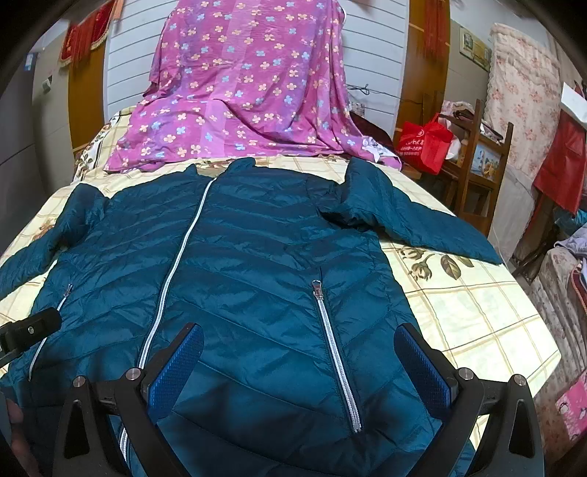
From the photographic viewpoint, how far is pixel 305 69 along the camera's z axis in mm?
770

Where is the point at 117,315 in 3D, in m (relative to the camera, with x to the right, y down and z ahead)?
(-0.194, 0.060, 0.185)

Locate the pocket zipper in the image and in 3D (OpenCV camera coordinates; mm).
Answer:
(334, 349), at (35, 80, 193)

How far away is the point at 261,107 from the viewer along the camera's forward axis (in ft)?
2.81

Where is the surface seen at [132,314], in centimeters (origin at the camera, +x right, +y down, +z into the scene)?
(-17.5, 5.8, 19.3)

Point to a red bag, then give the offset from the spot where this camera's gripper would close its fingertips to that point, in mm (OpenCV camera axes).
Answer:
(426, 147), offset (670, -619, 790)

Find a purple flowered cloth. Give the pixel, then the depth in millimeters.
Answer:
(250, 92), 807 millimeters

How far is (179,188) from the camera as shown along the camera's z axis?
1.416 ft

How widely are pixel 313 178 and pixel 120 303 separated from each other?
0.46 m

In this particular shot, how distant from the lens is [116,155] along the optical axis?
0.62m

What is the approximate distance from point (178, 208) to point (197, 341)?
0.36m

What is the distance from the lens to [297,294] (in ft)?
0.78

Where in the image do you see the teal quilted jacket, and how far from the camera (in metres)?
(257,257), 0.274 metres

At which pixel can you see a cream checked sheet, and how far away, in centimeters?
(477, 312), 25.4 centimeters

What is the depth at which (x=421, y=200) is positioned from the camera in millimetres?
563

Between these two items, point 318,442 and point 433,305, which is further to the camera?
point 433,305

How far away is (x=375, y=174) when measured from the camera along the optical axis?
1.293 ft

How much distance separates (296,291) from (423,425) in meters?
0.19

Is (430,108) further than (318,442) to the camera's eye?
Yes

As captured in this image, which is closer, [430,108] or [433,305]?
[433,305]

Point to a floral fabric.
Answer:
(521, 92)

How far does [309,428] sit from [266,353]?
74 mm

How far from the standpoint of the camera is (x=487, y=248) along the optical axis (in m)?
0.37
